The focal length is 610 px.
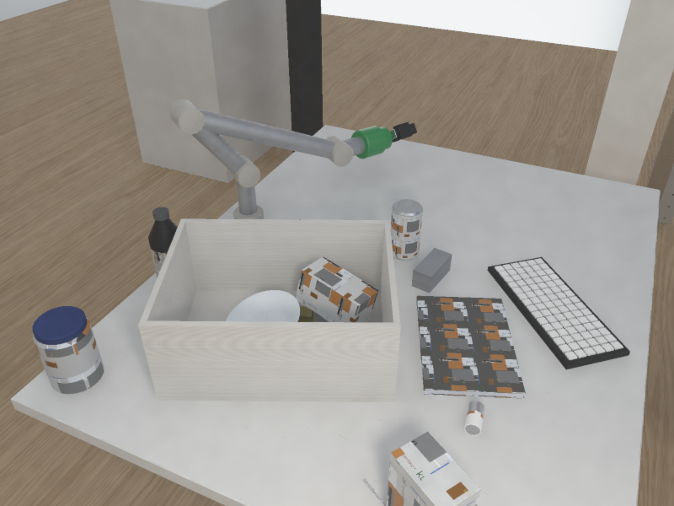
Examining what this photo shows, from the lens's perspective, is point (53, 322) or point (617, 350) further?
point (617, 350)

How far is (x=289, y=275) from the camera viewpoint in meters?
1.243

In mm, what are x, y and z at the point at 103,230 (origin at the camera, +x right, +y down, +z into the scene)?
(-1025, -98, 2691)

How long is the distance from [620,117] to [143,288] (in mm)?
1340

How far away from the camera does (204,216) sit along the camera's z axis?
2786 millimetres

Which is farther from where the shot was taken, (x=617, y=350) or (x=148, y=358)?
(x=617, y=350)

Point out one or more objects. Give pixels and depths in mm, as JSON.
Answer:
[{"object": "book", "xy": [467, 348], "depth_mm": 1116}, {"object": "jar", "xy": [67, 349], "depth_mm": 985}, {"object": "can", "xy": [406, 228], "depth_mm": 1303}, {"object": "block", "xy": [431, 270], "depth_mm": 1256}]

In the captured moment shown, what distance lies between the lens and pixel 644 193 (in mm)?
1592

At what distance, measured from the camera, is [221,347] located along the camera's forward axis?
96.1 centimetres

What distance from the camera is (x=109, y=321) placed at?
1.194 m

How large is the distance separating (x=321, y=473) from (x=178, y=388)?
0.917 ft

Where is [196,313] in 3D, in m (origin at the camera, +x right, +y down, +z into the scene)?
(-0.276, 0.119, 1.209)

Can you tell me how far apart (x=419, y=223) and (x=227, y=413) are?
56.9 centimetres

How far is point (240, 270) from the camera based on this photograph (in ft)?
4.059

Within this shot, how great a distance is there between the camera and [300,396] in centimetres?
102.6

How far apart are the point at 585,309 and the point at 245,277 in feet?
2.211

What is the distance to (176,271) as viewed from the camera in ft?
3.645

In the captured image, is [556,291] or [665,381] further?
[665,381]
